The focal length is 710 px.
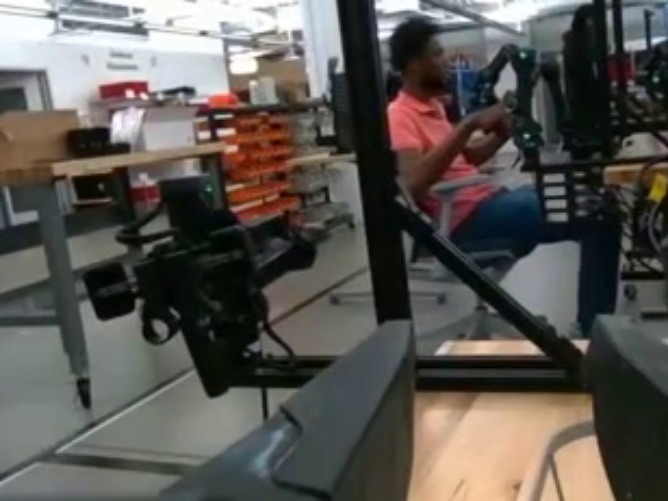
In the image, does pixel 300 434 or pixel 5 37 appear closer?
pixel 300 434

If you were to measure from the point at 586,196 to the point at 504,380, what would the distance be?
1640mm

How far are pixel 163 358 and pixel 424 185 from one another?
168.8 cm

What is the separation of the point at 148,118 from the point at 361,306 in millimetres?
1427

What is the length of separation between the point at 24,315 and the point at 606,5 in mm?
2449

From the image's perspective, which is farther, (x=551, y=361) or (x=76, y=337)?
(x=76, y=337)

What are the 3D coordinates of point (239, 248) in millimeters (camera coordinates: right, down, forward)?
(-114, -3, 910)

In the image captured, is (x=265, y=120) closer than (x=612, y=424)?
No

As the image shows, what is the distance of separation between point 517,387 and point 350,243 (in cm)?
438.8

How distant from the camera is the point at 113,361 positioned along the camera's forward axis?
3.53 metres

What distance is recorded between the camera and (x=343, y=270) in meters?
4.55

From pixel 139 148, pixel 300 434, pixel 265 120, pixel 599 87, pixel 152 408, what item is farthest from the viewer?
pixel 265 120

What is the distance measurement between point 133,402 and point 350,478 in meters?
3.10

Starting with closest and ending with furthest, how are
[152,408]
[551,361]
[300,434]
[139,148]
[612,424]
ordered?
1. [300,434]
2. [612,424]
3. [551,361]
4. [152,408]
5. [139,148]

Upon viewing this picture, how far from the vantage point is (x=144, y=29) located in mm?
5810

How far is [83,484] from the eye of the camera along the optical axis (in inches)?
91.75

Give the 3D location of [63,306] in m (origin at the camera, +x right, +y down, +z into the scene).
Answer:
(-1.026, 0.217, 2.897)

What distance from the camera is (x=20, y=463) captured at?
2533mm

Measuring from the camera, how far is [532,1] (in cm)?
528.4

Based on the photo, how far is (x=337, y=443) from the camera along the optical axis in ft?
0.23

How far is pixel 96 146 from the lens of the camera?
3.12m

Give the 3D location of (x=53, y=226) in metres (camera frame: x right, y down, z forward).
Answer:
(-1.067, -0.093, 2.895)

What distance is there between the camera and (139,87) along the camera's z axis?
5.91 metres
